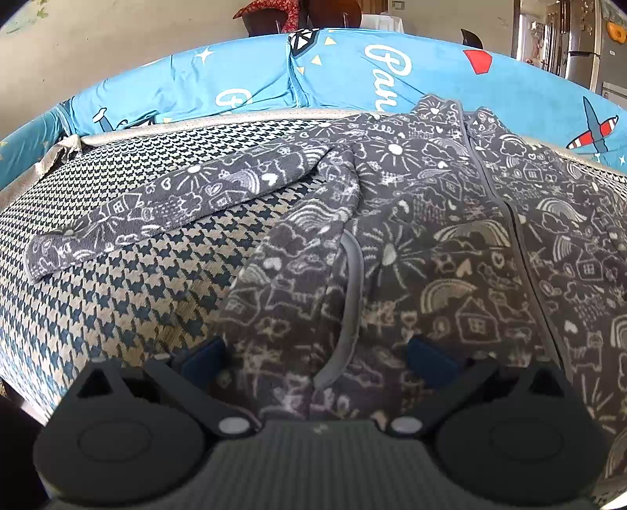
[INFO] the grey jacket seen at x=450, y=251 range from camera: 195 mm.
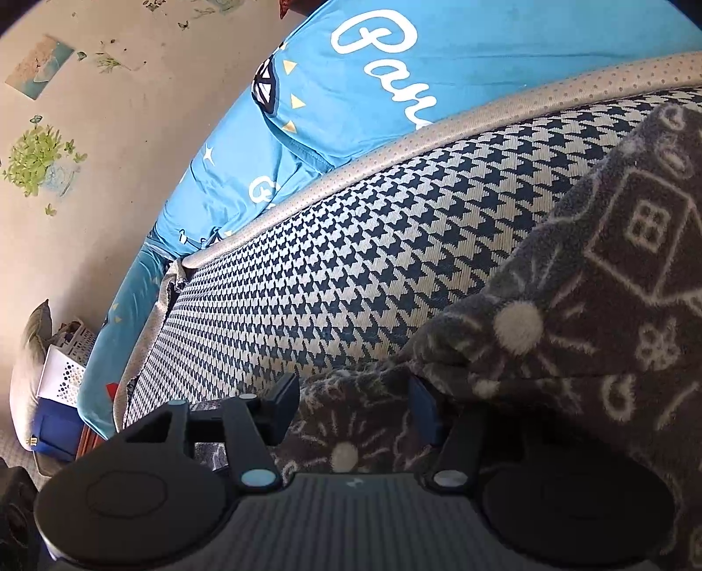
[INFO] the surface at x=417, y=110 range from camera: 269 mm.
